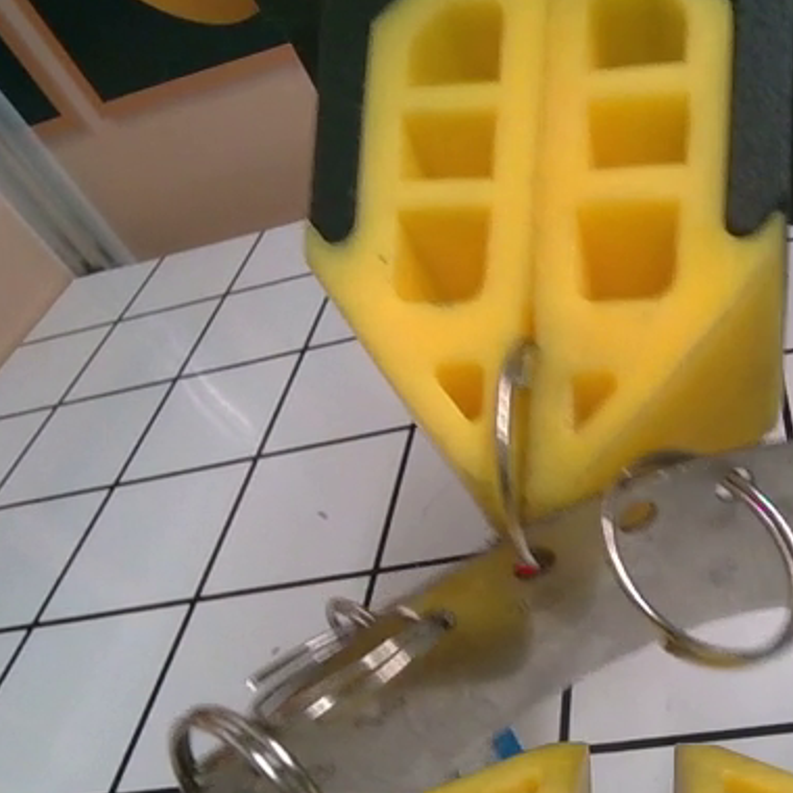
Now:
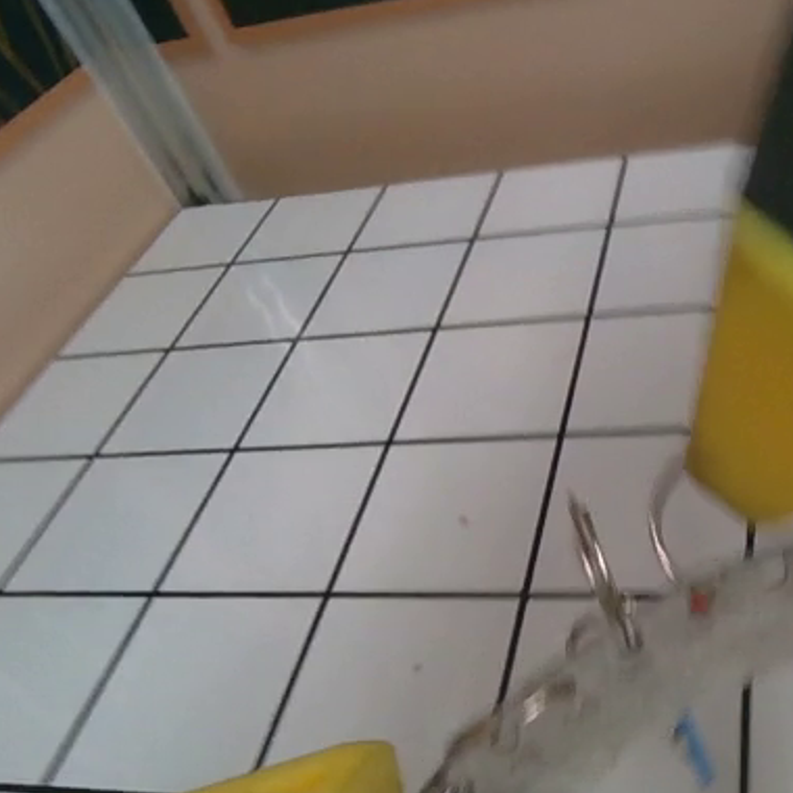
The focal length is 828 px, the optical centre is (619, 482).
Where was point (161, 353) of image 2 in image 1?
[50, 410]
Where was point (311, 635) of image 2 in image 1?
[179, 638]
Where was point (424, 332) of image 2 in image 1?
[294, 355]
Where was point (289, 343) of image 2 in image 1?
[169, 383]
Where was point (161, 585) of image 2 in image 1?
[41, 616]
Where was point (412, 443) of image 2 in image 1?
[278, 454]
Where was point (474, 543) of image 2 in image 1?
[331, 533]
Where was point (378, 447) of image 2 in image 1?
[248, 462]
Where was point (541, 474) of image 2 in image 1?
[394, 463]
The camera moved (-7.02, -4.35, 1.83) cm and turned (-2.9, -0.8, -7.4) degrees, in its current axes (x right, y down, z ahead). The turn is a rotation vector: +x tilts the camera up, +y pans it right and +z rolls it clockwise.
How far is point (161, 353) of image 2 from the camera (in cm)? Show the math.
Same point in image 1: (50, 410)
Lens distortion: too large to triangulate
Depth: about 56.5 cm
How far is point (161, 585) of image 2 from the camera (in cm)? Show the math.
Same point in image 1: (41, 616)
Lens distortion: too large to triangulate
Depth: about 42.0 cm
